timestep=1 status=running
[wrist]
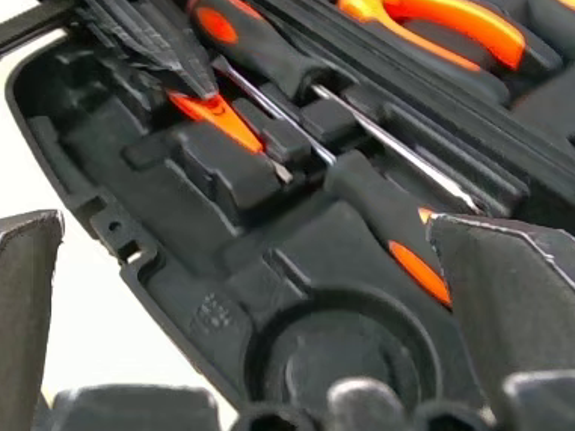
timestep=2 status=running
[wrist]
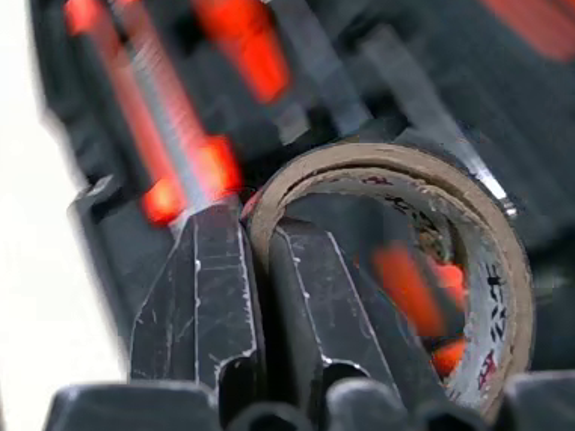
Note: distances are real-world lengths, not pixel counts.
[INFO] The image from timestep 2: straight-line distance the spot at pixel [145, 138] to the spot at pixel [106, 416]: 160 millimetres
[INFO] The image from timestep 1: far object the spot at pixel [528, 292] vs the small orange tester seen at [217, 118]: the small orange tester seen at [217, 118]
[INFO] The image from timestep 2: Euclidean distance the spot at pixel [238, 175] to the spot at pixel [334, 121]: 38 millimetres
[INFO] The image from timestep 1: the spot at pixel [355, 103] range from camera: 263 millimetres
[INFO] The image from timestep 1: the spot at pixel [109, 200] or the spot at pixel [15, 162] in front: the spot at pixel [109, 200]
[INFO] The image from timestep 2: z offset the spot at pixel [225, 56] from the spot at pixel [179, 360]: 156 millimetres
